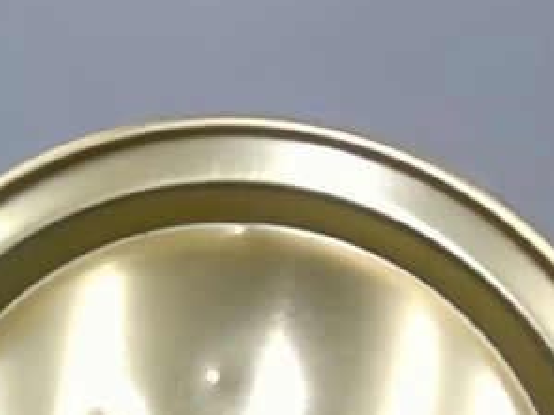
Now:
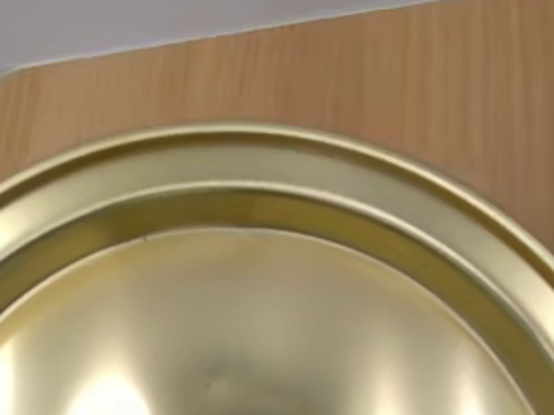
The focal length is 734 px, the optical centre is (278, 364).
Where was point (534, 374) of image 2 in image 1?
moved
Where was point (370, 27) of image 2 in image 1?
out of view
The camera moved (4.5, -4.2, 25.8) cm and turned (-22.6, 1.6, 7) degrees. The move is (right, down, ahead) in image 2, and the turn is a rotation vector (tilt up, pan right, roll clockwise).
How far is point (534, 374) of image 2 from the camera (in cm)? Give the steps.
Match in image 1: it moved, so can't triangulate
Estimated depth ≈ 14.6 cm
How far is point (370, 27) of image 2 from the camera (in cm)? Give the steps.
Match in image 1: out of view, so can't triangulate
Estimated depth ≈ 33.0 cm
